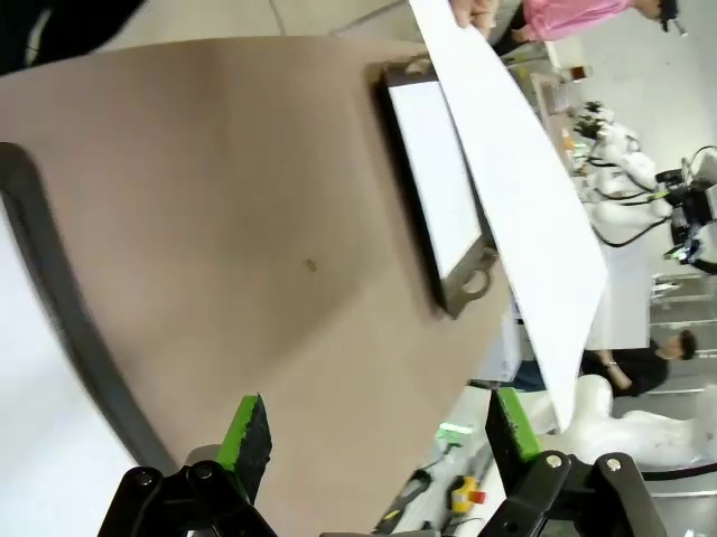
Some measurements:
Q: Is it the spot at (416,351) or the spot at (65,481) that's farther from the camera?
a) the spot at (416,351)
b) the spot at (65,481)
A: a) the spot at (416,351)
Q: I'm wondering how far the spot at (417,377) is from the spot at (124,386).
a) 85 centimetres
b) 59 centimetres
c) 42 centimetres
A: c) 42 centimetres
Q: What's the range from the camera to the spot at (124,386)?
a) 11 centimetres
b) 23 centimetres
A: b) 23 centimetres
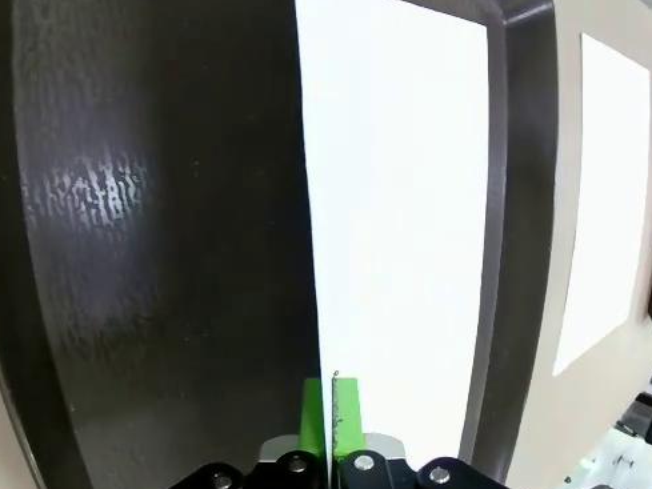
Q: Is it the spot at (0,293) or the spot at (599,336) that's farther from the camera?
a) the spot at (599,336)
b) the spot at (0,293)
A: a) the spot at (599,336)
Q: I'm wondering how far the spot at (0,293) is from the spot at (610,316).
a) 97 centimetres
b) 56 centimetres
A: b) 56 centimetres
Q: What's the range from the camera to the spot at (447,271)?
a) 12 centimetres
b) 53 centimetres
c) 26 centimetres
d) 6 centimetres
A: c) 26 centimetres
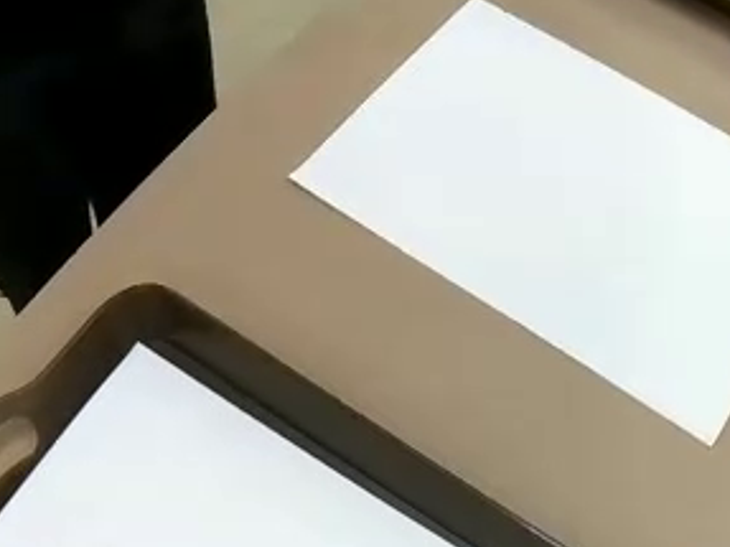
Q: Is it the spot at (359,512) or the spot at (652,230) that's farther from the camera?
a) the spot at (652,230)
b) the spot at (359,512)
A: a) the spot at (652,230)
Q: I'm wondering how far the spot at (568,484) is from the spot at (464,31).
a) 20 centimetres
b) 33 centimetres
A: b) 33 centimetres
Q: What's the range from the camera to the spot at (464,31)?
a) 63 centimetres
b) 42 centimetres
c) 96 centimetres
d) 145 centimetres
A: a) 63 centimetres
